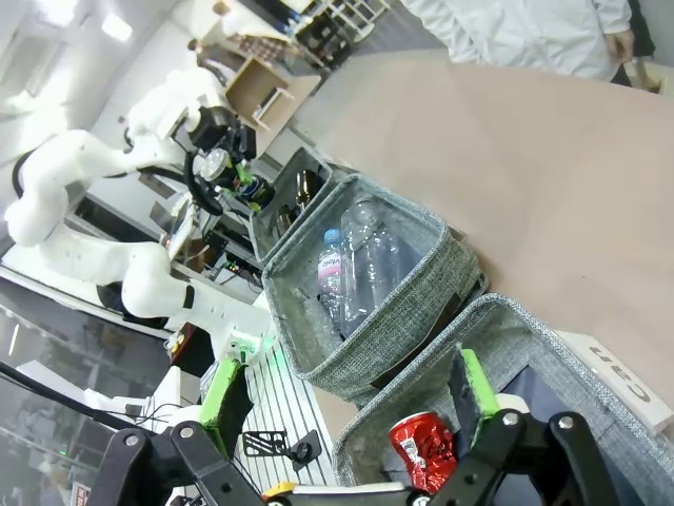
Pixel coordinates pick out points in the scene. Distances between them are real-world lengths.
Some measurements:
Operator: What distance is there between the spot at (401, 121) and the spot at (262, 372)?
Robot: Roughly 0.691 metres in a straight line.
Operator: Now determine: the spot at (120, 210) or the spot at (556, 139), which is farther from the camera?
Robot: The spot at (120, 210) sits farther back.
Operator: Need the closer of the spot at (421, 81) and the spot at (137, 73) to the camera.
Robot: Pretty sure it's the spot at (421, 81).
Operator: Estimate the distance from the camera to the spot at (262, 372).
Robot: About 0.951 metres.
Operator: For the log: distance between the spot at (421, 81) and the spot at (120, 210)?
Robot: Approximately 4.075 metres.
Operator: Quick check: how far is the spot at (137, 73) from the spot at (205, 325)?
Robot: It comes to 3.933 metres.
